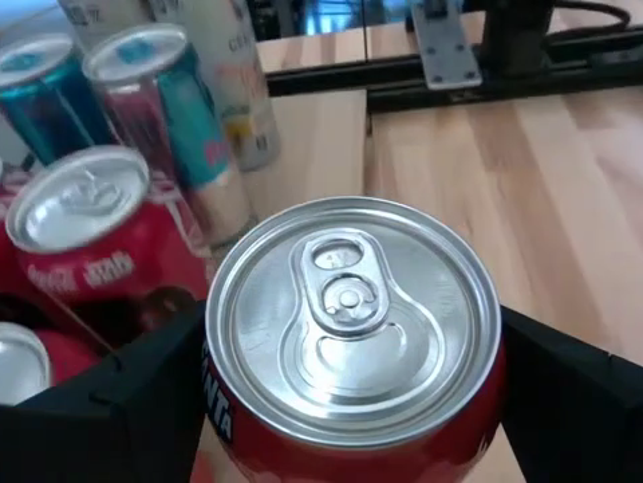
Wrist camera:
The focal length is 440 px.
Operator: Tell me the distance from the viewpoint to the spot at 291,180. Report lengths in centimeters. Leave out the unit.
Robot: 35.4
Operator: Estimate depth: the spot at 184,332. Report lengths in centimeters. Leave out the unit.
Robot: 8.5
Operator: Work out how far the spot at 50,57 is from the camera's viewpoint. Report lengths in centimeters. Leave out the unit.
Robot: 22.4
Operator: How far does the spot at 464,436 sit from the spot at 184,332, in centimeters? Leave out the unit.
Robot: 5.6
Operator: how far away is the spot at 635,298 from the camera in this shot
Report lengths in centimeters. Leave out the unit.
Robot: 30.2
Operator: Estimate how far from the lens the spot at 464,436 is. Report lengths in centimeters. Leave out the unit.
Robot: 7.9
